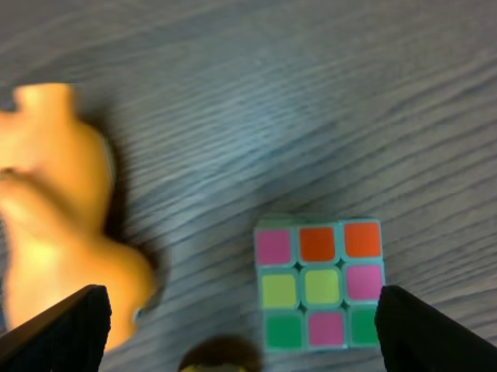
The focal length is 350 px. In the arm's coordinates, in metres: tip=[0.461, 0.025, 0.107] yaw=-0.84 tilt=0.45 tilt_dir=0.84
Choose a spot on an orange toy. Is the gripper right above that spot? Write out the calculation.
Orange toy: pixel (39, 152)
Spot straight below the gripper: (247, 238)
Error right in the image ~ -0.095 m
Error up in the image ~ 0.047 m
Image right, in the arm's axes = (cos(yaw), sin(yaw)) = (cos(-0.84), sin(-0.84)) = (0.667, -0.745)
Image up, in the arm's axes = (-sin(yaw), cos(yaw)) = (0.745, 0.667)
Move = error right * image right + error up * image up = -0.095 * (0.667, -0.745) + 0.047 * (0.745, 0.667) = (-0.028, 0.102) m
Goal = tip + move = (0.461, 0.025) + (-0.028, 0.102) = (0.433, 0.127) m
Distance to move = sqrt((-0.028)**2 + 0.102**2) = 0.106 m
Lined up (within 0.02 m)? 0.106 >= 0.02, so no
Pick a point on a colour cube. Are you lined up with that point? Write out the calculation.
Colour cube: pixel (317, 255)
Spot straight below the gripper: (247, 238)
Error right in the image ~ 0.032 m
Error up in the image ~ 0.002 m
Image right, in the arm's axes = (cos(yaw), sin(yaw)) = (cos(-0.84), sin(-0.84)) = (0.667, -0.745)
Image up, in the arm's axes = (-sin(yaw), cos(yaw)) = (0.745, 0.667)
Move = error right * image right + error up * image up = 0.032 * (0.667, -0.745) + 0.002 * (0.745, 0.667) = (0.023, -0.023) m
Goal = tip + move = (0.461, 0.025) + (0.023, -0.023) = (0.484, 0.002) m
Distance to move = sqrt(0.023**2 + (-0.023)**2) = 0.033 m
Lined up (within 0.02 m)? 0.033 >= 0.02, so no
